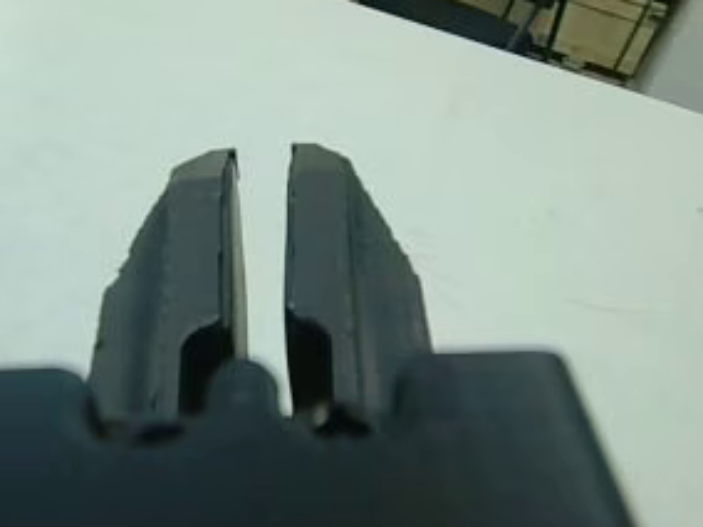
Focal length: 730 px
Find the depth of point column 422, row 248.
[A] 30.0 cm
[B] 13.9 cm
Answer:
[A]
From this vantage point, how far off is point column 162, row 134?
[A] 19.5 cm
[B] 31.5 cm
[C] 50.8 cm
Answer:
[B]
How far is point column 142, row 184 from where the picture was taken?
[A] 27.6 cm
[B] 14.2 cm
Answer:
[A]
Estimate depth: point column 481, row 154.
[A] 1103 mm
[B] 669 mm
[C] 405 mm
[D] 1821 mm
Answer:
[C]
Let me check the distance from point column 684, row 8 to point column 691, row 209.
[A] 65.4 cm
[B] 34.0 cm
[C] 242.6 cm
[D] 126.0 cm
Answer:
[C]
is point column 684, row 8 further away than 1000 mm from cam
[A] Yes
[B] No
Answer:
[A]
